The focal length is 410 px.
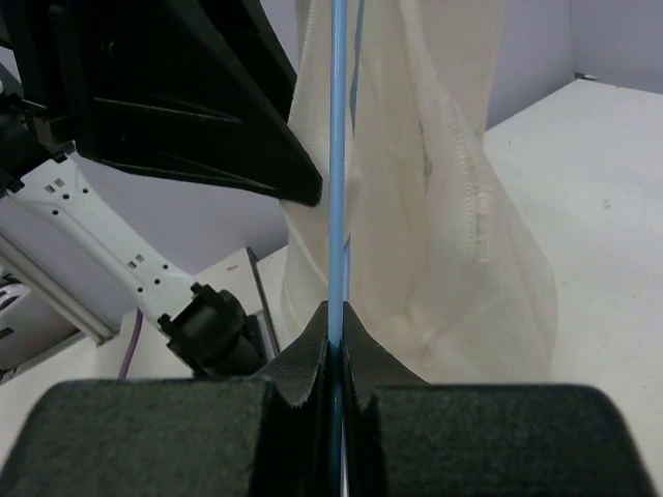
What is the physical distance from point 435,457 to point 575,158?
0.69 metres

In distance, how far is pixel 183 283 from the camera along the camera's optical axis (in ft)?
1.45

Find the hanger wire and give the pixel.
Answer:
(339, 155)

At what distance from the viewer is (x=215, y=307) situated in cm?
44.9

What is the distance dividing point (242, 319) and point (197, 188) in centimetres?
31.0

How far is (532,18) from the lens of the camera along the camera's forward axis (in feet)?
2.40

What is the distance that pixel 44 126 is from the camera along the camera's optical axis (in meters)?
0.14

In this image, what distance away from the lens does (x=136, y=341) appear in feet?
2.29

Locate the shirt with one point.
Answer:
[435,207]

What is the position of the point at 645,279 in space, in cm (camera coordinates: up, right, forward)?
(-2.5, 32.0, 42.0)

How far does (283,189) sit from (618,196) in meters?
0.53

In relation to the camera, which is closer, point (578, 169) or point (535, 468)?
point (535, 468)

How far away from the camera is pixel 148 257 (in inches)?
16.87

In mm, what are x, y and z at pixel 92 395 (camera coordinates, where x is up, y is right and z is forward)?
(-12, -20, 33)

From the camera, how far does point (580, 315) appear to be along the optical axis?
41.9 cm

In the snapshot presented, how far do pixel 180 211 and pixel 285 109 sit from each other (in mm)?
594

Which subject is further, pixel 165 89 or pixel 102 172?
pixel 102 172

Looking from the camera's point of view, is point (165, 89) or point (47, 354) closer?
point (165, 89)

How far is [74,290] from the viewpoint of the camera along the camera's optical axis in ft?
2.30
